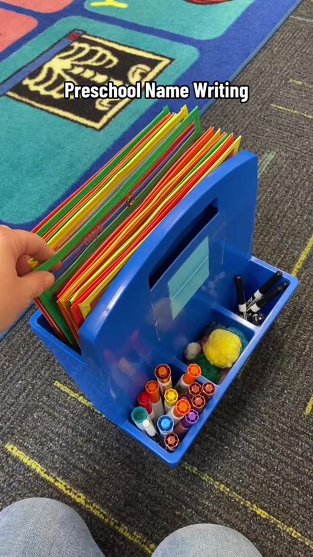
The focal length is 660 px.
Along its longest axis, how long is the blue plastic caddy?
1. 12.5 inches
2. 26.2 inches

1

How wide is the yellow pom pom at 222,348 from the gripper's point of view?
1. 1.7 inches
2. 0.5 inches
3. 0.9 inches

1

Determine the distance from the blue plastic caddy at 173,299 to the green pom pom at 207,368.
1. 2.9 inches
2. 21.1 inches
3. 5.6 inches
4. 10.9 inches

3

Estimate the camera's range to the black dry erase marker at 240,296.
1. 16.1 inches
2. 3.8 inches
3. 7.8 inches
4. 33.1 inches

4

